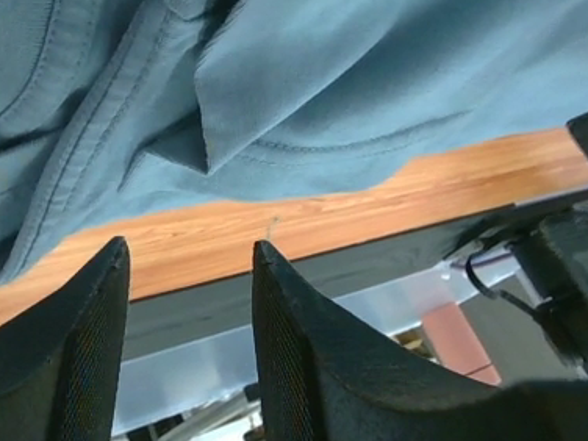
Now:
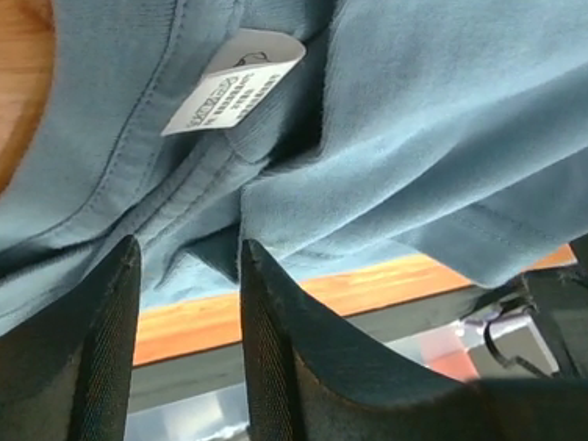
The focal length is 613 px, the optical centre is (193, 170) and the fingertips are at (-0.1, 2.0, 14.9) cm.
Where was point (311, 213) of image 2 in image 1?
[267, 98]
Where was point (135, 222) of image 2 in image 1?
[86, 110]
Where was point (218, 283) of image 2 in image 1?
[182, 187]
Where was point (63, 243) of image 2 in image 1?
[15, 131]
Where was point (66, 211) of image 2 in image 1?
[12, 90]
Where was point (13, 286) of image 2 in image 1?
out of view
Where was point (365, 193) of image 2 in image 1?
[310, 68]
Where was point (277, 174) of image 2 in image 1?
[221, 47]
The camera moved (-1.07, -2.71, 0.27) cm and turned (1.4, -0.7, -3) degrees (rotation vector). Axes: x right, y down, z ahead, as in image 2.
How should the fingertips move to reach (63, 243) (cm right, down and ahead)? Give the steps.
Match in image 1: (15, 131)
Lens distortion: small
With the camera's turn undone = (15, 131) rotated by (-1.4, 0.7, 3) degrees = (25, 137)
Shift in y = 137 - 243 = -106 px
Pixels from centre = 137 - 170 = -33 px
Depth = (focal length * move down - pixels from centre * move ahead) / shift = (613 * (-2.71) - (-33) * 0.27) / (-106) = (-1661.23 - (-8.91)) / (-106) = -1652.32 / (-106) = 15.6 cm
Right of the camera = (x - centre x) * depth / focal length = (63 - 193) * 15.6 / 613 = -3.3 cm
Down from the camera = (y - centre y) * depth / focal length = (243 - 170) * 15.6 / 613 = 1.9 cm
Offset = (right, down, depth) - fingertips = (-3.3, 1.9, 15.6) - (-0.1, 2.0, 14.9) = (-3.2, -0.1, 0.7) cm
Between the fingers? maybe
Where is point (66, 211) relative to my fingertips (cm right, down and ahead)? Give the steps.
Match in image 1: (12, 90)
Lens distortion: small
With the camera's turn undone = (12, 90) rotated by (-1.4, 0.7, 3) degrees = (25, 96)
Shift in y = 96 - 211 = -115 px
Pixels from centre = 96 - 170 = -74 px
Depth = (focal length * move down - pixels from centre * move ahead) / shift = (613 * (-2.71) - (-74) * 0.27) / (-115) = (-1661.23 - (-19.98)) / (-115) = -1641.25 / (-115) = 14.3 cm
Right of the camera = (x - centre x) * depth / focal length = (66 - 193) * 14.3 / 613 = -3.0 cm
Down from the camera = (y - centre y) * depth / focal length = (211 - 170) * 14.3 / 613 = 1.0 cm
Offset = (right, down, depth) - fingertips = (-3.0, 1.0, 14.3) - (-0.1, 2.0, 14.9) = (-2.9, -1.0, -0.6) cm
Between the fingers? maybe
